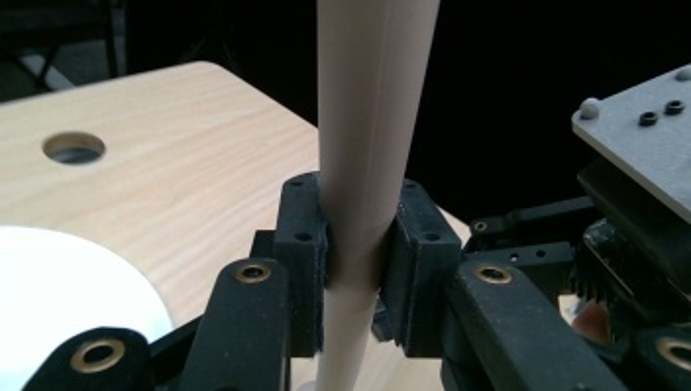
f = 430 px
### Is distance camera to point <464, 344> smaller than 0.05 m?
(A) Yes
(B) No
B

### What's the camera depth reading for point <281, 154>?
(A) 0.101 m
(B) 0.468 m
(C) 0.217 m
B

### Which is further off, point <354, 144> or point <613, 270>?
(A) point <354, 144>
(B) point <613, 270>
B

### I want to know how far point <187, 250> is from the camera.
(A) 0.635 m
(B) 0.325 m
B

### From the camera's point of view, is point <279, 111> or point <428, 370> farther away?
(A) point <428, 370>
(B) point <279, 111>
B

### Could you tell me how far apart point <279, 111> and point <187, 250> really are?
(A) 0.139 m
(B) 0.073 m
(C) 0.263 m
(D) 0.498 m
C

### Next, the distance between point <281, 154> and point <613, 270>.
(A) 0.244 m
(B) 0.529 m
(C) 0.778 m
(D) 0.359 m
D

